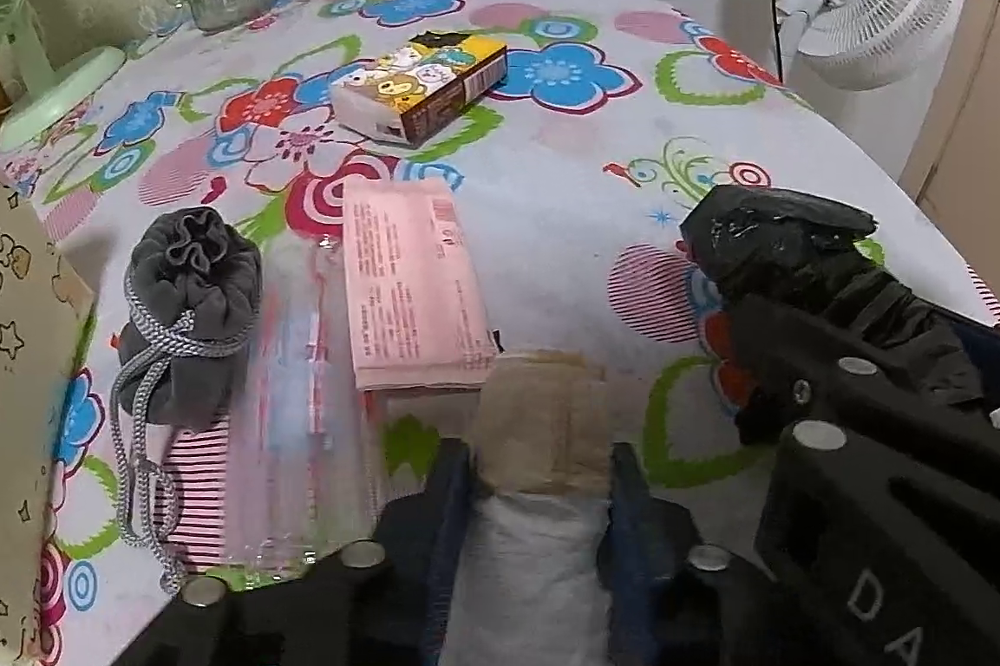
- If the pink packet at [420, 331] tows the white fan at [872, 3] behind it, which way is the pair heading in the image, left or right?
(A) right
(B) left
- B
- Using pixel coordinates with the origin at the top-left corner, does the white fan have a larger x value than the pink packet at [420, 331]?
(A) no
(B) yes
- B
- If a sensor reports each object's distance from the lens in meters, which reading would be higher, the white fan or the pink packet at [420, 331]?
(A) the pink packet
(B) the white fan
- B
